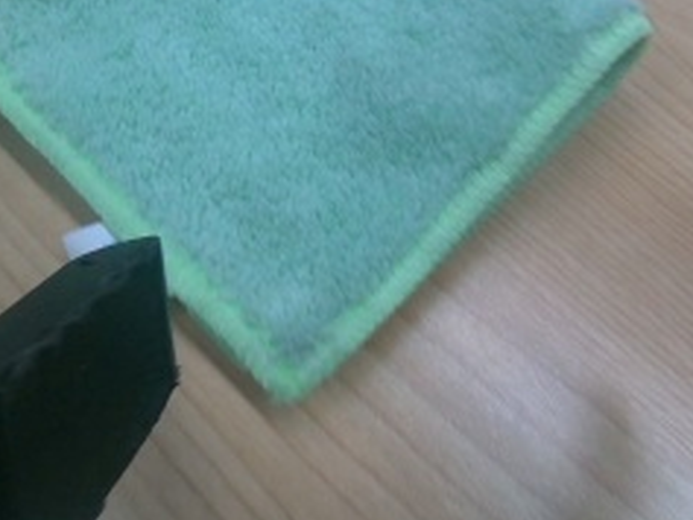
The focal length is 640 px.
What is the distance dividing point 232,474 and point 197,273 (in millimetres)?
41

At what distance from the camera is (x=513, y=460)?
128mm

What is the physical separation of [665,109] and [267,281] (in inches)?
4.36

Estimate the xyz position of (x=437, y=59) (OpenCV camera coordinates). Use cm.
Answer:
(2.1, -4.6, 14.3)

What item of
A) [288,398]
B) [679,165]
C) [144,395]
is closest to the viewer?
[144,395]

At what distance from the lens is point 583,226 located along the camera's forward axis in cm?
14.6

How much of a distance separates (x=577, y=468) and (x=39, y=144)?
13.6 centimetres

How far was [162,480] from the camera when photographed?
13.4 cm

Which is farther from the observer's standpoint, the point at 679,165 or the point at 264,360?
the point at 679,165

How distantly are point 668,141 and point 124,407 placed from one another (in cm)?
13.9

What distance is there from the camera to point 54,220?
0.161m

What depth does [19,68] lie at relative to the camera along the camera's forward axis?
0.154 meters

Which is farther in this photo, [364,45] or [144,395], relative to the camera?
[364,45]

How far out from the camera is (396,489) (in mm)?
129

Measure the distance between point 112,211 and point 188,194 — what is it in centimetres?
1.6

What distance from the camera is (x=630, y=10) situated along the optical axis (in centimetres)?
13.6

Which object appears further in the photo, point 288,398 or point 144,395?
point 288,398

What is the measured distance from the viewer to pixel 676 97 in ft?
0.518

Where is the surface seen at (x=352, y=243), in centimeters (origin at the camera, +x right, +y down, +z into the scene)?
(0.2, -0.4, 13.5)

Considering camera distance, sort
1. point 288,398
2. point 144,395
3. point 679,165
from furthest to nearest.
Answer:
point 679,165 > point 288,398 > point 144,395

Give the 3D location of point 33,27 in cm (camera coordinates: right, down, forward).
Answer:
(-7.5, -5.6, 15.7)

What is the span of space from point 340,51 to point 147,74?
0.045m

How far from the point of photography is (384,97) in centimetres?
14.3
